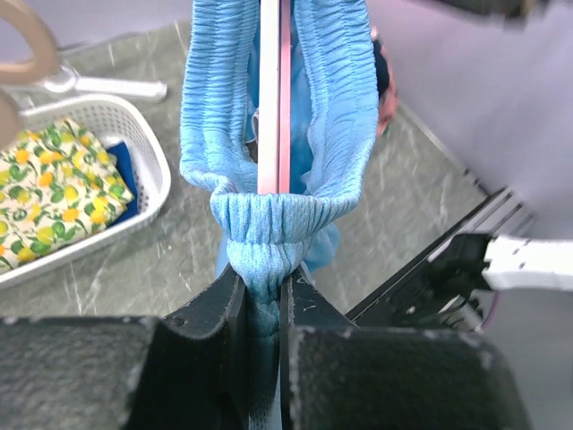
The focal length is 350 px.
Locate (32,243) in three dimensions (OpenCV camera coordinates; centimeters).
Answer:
(-34.2, 3.5, 46.9)

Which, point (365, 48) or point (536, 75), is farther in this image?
point (536, 75)

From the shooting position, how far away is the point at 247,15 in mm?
146

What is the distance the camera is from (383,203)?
682 millimetres

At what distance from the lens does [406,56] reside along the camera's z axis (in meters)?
0.777

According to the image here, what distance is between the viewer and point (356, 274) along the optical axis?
61.5 centimetres

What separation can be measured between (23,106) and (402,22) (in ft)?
2.506

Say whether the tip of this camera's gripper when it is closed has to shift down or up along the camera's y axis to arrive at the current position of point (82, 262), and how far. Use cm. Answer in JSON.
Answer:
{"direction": "down", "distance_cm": 5.3}

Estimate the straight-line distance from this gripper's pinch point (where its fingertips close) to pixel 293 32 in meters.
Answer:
0.097

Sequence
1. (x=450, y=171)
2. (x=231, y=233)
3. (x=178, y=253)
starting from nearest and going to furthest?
(x=231, y=233), (x=178, y=253), (x=450, y=171)

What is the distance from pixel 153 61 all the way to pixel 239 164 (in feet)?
2.259

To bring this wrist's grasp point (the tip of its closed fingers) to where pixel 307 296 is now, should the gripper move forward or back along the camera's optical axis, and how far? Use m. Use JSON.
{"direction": "back", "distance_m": 0.054}

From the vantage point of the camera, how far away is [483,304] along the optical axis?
0.634 m

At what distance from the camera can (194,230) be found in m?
0.592

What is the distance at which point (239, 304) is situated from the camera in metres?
0.090

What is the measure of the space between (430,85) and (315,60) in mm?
725

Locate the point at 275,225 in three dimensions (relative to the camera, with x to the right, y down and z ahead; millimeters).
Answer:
(-3, 2, 107)

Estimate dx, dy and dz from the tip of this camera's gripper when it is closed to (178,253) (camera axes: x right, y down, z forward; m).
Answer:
(-0.169, 0.041, 0.424)

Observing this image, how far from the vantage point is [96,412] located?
0.030 metres

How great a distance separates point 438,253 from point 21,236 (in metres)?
0.674

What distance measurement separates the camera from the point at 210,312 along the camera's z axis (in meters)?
0.083

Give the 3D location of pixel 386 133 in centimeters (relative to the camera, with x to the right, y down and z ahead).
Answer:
(21.8, -18.2, 75.4)

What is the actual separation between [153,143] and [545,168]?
0.717 m

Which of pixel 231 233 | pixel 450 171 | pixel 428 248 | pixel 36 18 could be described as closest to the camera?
pixel 231 233

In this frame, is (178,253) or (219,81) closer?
(219,81)

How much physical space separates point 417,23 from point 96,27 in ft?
2.151

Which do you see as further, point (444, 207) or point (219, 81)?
point (444, 207)
